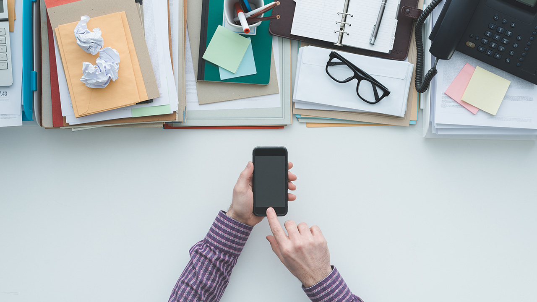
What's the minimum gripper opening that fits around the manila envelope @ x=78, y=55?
0.127 m

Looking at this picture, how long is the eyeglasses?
0.138 m

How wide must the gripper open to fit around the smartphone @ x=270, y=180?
0.066 m

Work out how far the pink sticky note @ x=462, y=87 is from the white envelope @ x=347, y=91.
0.232 m

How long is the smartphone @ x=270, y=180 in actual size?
0.131 m

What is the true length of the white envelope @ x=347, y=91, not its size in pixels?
0.235 m

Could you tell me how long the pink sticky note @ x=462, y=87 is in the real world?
0.088 m

